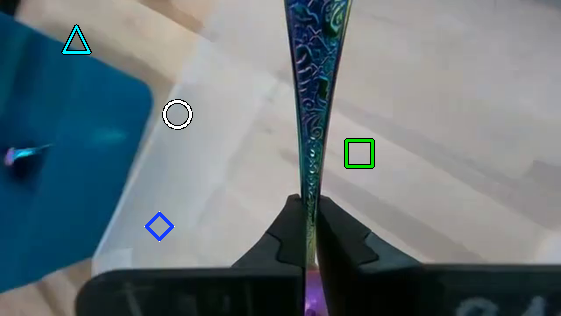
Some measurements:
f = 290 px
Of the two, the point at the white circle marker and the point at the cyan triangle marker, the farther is the point at the cyan triangle marker.
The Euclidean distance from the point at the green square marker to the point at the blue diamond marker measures seventeen centimetres.
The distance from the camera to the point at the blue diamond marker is twenty-three centimetres.
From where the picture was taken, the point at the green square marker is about seventeen centimetres away.
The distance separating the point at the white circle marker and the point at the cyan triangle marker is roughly sixteen centimetres.
